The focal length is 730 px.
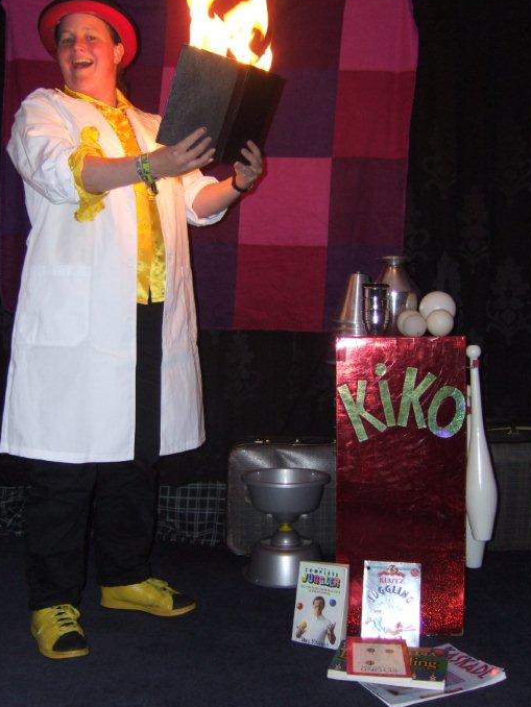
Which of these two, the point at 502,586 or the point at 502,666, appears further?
the point at 502,586

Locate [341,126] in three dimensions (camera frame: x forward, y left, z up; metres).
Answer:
(2.83, -0.30, 0.89)

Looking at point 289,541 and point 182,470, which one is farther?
point 182,470

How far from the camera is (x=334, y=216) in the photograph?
284 centimetres

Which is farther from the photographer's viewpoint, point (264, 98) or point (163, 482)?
point (163, 482)

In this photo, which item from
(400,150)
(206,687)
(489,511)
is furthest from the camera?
(400,150)

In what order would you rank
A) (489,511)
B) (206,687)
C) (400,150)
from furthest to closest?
(400,150) → (489,511) → (206,687)

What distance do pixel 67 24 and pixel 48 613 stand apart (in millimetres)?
1638

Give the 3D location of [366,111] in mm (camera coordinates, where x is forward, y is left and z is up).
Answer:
(2818, -395, 946)

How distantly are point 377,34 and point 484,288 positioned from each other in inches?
42.4

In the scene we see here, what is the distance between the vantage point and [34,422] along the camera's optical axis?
1.90 m

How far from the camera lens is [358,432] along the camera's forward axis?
6.56 ft

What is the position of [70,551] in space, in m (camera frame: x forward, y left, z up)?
(1.97, 0.53, -0.53)

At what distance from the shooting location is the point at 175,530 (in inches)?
116

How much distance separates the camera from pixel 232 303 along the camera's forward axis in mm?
2879

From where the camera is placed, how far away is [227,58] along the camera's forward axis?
5.68 feet

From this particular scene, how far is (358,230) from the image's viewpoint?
9.35ft

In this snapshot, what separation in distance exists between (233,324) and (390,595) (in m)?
1.28

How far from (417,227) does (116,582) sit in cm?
176

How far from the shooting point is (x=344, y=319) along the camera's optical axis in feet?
8.62

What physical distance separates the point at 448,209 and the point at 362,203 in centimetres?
35

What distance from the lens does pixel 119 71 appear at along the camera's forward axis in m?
2.29

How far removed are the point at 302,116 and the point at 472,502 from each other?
1.59 metres
